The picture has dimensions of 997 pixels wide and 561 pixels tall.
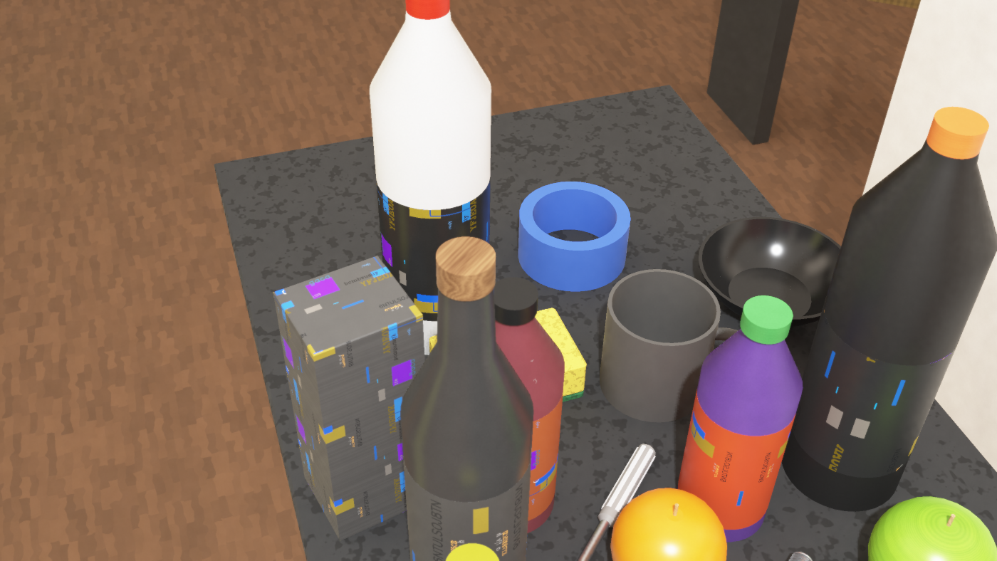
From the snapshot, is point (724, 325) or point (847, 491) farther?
point (724, 325)

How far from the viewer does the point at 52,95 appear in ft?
9.267

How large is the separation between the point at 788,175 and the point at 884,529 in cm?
199.0

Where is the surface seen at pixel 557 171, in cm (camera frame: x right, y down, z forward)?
(6.0, -11.1, 110.0)

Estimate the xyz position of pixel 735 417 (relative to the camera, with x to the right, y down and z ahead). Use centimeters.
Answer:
(15.0, 8.7, 68.6)

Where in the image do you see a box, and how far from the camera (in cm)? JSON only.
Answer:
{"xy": [351, 387], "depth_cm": 67.4}

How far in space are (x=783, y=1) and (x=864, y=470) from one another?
188.1 centimetres

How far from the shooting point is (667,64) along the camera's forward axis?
298.6 cm

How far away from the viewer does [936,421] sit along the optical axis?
858 millimetres

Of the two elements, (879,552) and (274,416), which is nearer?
(879,552)

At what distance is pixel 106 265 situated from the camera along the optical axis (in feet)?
7.634

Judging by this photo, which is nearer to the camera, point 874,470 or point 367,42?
point 874,470

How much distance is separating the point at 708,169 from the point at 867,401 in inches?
17.25

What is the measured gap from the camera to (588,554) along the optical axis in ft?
2.455

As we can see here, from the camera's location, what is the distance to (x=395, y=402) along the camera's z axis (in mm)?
705

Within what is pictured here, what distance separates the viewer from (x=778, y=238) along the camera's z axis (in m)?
0.988

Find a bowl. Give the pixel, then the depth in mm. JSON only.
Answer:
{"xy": [770, 265], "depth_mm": 987}

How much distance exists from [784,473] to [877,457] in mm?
85

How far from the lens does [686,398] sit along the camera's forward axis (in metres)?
0.842
